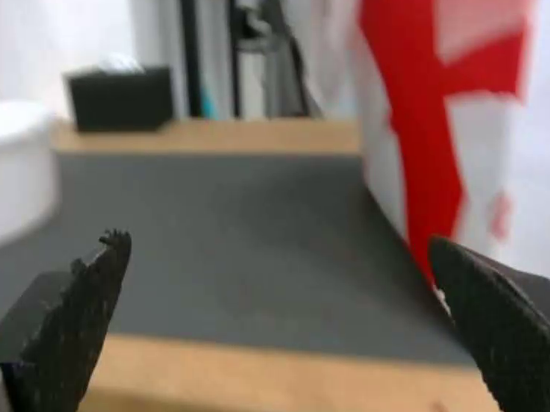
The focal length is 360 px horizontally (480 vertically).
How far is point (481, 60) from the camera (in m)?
0.218
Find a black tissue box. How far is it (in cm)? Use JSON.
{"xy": [112, 101], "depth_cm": 77.6}
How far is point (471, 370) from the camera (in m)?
0.253
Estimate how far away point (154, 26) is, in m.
0.942
